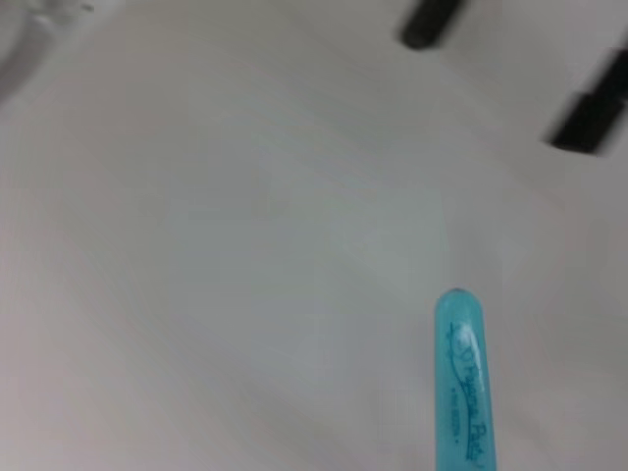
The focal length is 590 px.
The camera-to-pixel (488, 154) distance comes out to 10.6 inches.
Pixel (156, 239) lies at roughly 9.2 inches from the camera.
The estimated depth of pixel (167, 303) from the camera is 9.2 inches.
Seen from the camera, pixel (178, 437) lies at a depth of 9.1 inches.
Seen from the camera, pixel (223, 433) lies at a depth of 9.2 inches.
